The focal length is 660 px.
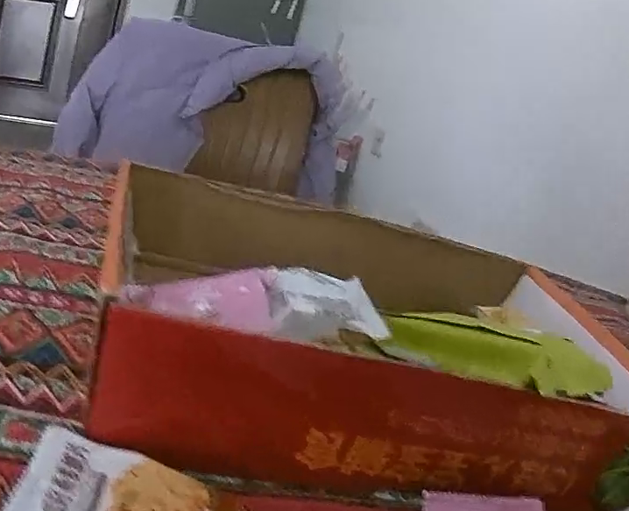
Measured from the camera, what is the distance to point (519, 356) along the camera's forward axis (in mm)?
292

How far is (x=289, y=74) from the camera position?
1.311 metres

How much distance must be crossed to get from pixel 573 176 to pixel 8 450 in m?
1.268

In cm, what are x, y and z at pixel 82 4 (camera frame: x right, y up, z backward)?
(-155.9, 189.0, -433.0)

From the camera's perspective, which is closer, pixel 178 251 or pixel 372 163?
pixel 178 251

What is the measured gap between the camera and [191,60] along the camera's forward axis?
4.129 ft

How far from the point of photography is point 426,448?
27.4cm

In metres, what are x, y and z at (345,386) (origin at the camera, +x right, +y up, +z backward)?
(0.013, -0.050, -0.251)

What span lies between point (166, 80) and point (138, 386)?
1.101 metres

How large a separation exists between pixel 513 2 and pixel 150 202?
1.421 meters

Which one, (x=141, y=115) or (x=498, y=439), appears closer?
(x=498, y=439)

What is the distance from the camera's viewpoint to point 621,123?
116.8 centimetres

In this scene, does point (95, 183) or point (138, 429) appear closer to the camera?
point (138, 429)

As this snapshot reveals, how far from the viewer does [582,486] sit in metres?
0.311

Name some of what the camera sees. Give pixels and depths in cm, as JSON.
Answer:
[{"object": "purple jacket", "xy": [196, 91], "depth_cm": 124.8}, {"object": "open red cardboard box", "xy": [345, 407], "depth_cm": 25.5}, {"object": "white-orange packet", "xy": [126, 503], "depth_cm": 20.5}]

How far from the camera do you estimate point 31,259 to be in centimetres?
40.1

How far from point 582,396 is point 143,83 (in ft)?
3.650

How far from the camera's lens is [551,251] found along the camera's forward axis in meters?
1.307
